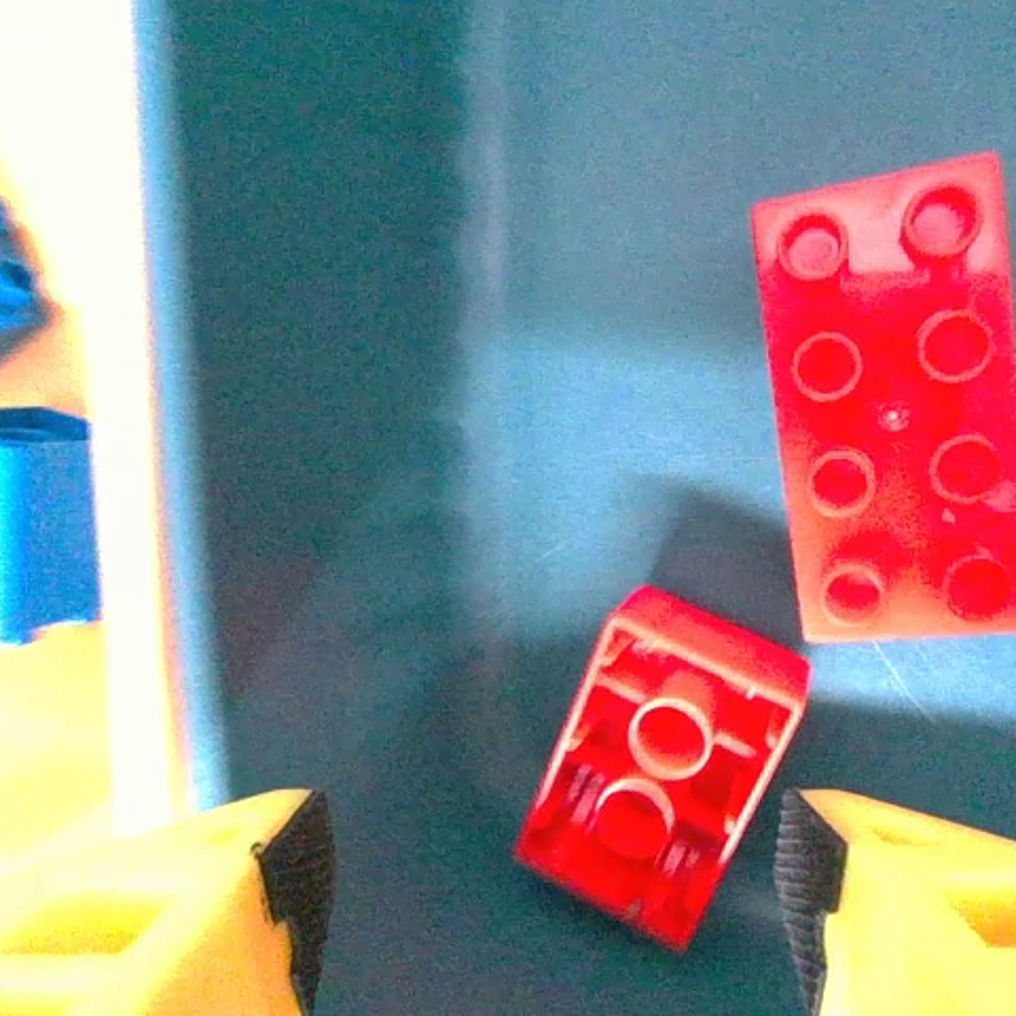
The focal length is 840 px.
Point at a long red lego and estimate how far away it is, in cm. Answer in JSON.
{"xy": [896, 398], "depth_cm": 11.3}
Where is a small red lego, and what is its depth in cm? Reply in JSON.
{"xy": [663, 763], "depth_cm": 13.1}
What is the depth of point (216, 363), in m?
0.103
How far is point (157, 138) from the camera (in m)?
0.095
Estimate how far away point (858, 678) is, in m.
0.141
